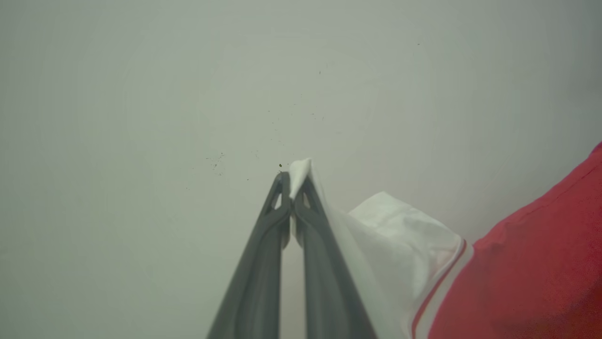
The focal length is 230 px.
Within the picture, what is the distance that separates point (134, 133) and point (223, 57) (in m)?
0.173

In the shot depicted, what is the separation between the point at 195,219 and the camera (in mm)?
344

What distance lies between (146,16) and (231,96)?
176 mm

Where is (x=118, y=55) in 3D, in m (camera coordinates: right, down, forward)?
(-0.272, -0.157, 0.329)

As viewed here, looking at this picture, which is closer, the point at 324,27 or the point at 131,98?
the point at 131,98

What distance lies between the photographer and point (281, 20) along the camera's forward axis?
1.176ft

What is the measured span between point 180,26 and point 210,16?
0.157 ft

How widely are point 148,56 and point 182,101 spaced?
86 millimetres

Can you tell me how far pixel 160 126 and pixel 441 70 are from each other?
1.508 ft

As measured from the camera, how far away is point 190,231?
1.130ft

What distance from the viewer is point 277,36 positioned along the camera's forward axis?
14.10 inches

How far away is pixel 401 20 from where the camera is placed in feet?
1.236

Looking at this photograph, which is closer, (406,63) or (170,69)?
(170,69)

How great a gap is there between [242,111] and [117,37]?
216mm

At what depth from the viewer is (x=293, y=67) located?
0.360m

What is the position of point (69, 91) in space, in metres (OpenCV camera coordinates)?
(-0.341, -0.103, 0.319)

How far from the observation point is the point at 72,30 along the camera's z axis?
1.050 ft

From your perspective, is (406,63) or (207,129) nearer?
(207,129)

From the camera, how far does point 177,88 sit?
33.9 cm

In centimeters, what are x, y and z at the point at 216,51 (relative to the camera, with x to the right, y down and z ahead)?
(-13.0, -16.8, 34.7)

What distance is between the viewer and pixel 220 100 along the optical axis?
34.5cm
